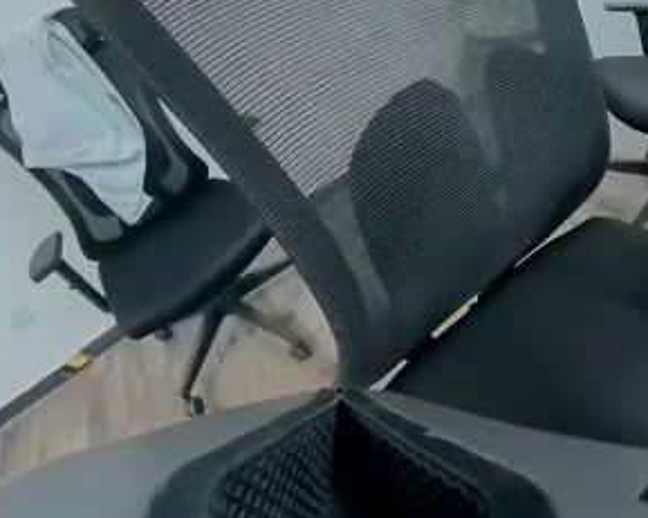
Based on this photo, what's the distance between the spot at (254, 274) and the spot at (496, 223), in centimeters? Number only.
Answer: 97.1
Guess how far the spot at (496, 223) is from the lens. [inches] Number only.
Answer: 13.2
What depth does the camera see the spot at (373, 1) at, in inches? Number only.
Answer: 8.8
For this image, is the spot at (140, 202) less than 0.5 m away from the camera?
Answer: no
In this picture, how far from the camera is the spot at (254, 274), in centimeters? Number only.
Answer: 119.9
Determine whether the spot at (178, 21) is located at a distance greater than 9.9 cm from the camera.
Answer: yes
